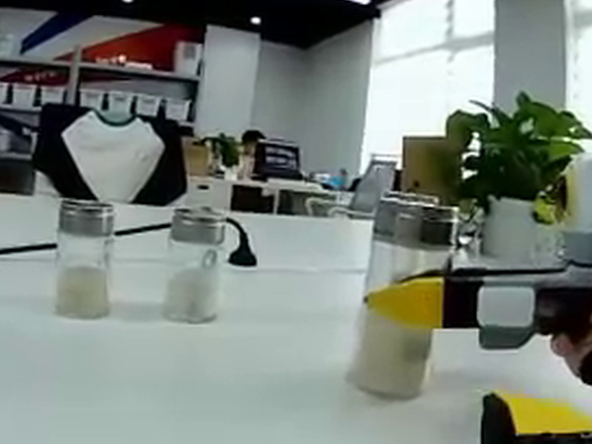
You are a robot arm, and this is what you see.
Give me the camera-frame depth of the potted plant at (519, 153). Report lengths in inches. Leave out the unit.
33.5
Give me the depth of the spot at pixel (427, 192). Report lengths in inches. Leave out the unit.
40.8
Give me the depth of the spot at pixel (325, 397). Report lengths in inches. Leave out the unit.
10.4
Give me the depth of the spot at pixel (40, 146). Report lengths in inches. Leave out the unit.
42.5
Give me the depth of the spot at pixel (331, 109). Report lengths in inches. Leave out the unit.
201.0
